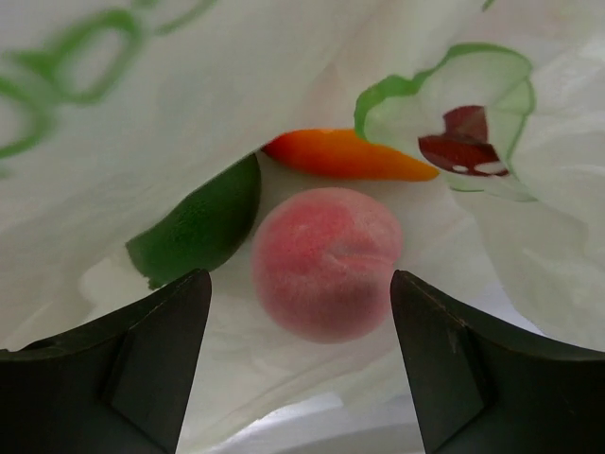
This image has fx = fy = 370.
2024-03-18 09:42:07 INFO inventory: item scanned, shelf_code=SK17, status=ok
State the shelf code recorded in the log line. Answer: SK17
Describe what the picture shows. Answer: A gripper with two black fingers reaches toward a pinkish peach-like fruit inside a pale plastic bag, with a dark green item and an orange item beside it.
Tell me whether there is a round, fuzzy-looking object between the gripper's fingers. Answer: Yes, there is.
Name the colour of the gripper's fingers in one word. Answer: Black
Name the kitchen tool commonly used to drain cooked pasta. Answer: A colander
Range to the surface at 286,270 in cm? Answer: around 15.6 centimetres
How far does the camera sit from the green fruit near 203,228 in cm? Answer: around 17.6 centimetres
